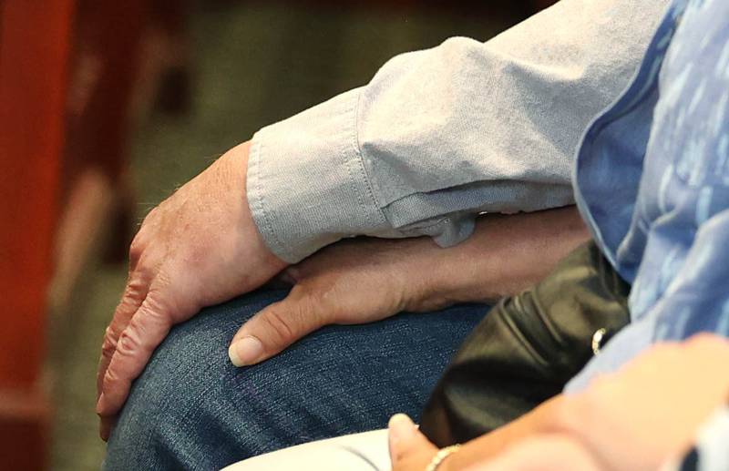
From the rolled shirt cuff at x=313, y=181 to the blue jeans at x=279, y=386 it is 4.9 inches.
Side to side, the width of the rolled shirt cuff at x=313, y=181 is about 3.7 inches.
